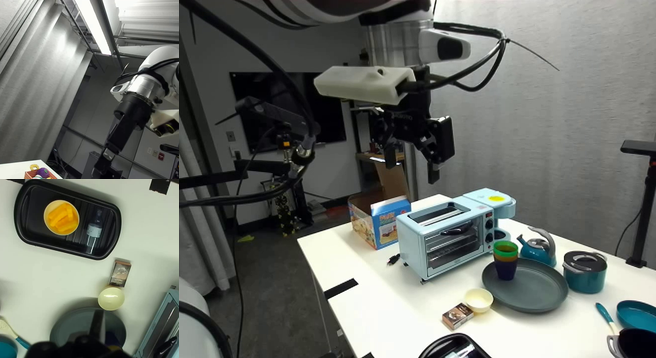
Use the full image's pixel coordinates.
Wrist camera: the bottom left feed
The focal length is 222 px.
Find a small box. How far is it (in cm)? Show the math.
Pixel: (120, 273)
Edge pixels: (116, 287), (123, 259)
Size in the image = √((123 − 116)² + (287 − 259)²) = 29 px
True size ≈ 8.7 cm
Depth = focal length × true size ÷ size in the image = 222 × 8.7 ÷ 29 = 66.6 cm
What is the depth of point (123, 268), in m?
0.65
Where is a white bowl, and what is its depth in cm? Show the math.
Pixel: (53, 205)
Edge pixels: (49, 229), (73, 205)
Size in the image = √((73 − 49)² + (229 − 205)²) = 34 px
True size ≈ 8.3 cm
Depth = focal length × true size ÷ size in the image = 222 × 8.3 ÷ 34 = 54.2 cm
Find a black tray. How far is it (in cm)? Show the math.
Pixel: (30, 215)
Edge pixels: (14, 206), (119, 237)
Size in the image = √((119 − 14)² + (237 − 206)²) = 109 px
True size ≈ 25.7 cm
Depth = focal length × true size ÷ size in the image = 222 × 25.7 ÷ 109 = 52.3 cm
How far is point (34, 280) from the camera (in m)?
0.64
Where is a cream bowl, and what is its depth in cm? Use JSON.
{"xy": [111, 298], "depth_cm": 68.3}
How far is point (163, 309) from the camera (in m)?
0.72
